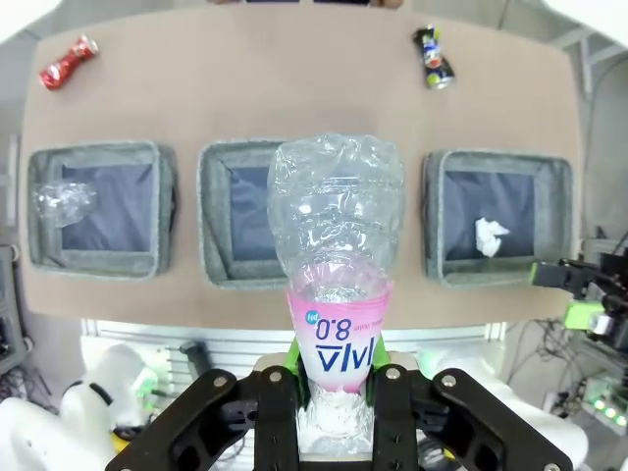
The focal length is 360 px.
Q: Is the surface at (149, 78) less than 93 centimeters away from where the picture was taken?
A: yes
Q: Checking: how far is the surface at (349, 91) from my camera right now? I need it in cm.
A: 57.6 centimeters
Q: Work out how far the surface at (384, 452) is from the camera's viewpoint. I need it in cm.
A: 7.5 centimeters
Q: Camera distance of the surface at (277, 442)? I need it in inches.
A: 3.2 inches
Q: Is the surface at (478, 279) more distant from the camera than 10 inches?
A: yes
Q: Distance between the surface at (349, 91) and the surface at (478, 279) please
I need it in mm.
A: 387 millimeters
